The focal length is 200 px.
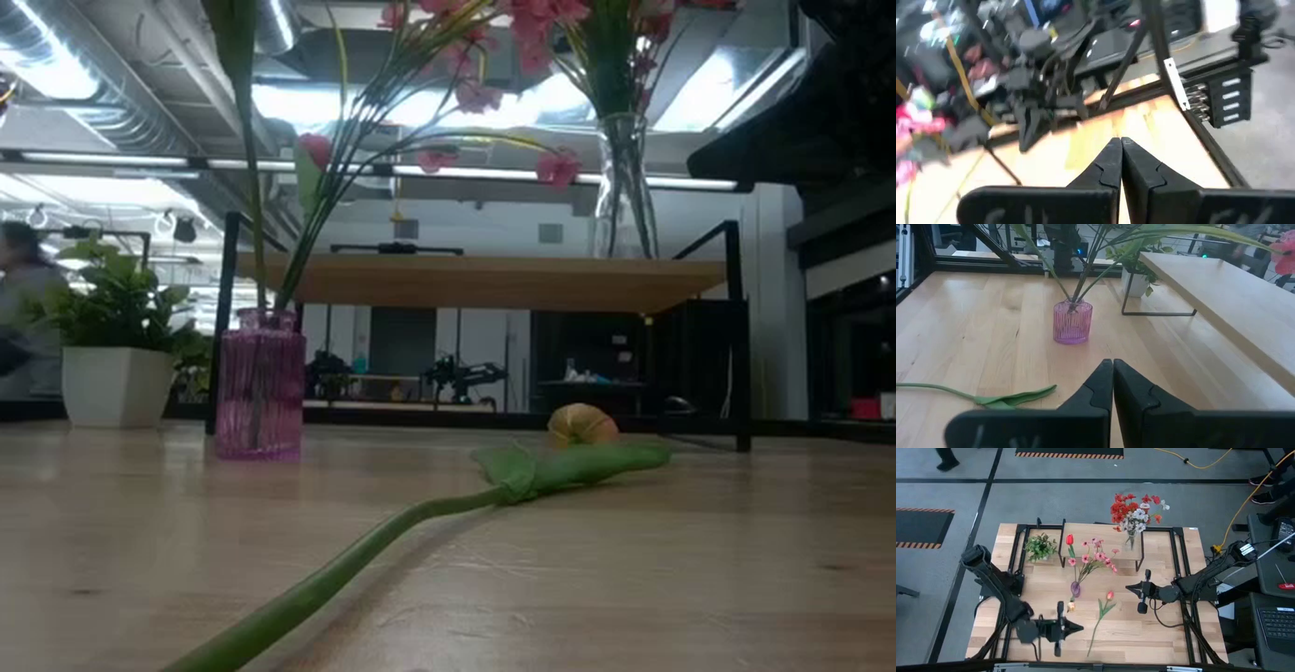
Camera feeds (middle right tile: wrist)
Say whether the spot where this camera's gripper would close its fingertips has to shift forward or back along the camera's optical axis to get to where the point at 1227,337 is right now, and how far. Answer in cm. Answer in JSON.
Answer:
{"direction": "forward", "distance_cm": 9.7}

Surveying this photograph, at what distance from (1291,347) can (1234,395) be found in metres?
0.171

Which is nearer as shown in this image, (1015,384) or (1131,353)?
(1015,384)

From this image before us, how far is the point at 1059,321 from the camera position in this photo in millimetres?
330

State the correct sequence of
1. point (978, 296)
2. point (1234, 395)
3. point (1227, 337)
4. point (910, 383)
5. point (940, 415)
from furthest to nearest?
point (978, 296)
point (1234, 395)
point (910, 383)
point (940, 415)
point (1227, 337)

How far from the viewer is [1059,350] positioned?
35.2cm

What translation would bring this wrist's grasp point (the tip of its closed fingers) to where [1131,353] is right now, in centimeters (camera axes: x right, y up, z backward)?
(5.7, -1.5, -26.3)

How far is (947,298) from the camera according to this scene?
0.432 metres

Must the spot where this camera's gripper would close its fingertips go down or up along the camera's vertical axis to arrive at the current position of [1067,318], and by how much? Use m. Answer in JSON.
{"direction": "up", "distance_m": 0.044}

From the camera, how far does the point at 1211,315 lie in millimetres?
225

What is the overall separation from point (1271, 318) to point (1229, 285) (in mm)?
94

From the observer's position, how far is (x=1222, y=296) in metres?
0.264

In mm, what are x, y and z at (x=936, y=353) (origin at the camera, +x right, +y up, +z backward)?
(-243, -28, -308)

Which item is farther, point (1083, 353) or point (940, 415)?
point (1083, 353)

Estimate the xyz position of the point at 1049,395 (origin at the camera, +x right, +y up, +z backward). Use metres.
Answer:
(-0.062, -0.083, -0.276)

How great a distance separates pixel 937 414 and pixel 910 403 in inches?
1.54

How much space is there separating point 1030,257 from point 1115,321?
41.6 cm

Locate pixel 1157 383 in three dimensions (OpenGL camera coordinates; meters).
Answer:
(0.100, -0.078, -0.322)

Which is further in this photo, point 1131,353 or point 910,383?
point 1131,353

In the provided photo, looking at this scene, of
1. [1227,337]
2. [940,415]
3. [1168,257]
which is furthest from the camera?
[1168,257]

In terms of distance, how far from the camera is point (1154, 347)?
1.299 feet

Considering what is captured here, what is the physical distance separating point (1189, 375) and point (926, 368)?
40.7cm

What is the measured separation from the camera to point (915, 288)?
0.447 m

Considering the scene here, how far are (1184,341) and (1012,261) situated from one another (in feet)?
1.619

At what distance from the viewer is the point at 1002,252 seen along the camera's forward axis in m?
0.541

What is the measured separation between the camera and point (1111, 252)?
53.2 cm

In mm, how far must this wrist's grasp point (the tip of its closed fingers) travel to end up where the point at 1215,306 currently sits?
187
